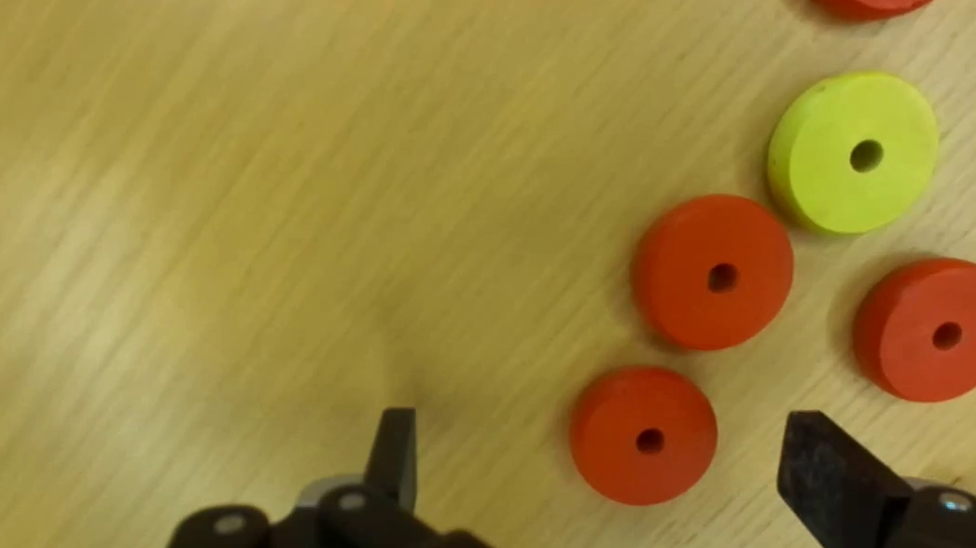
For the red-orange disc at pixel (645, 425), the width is 37 mm.
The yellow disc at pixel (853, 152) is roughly 37 mm across.
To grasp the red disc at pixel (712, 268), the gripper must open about 37 mm.
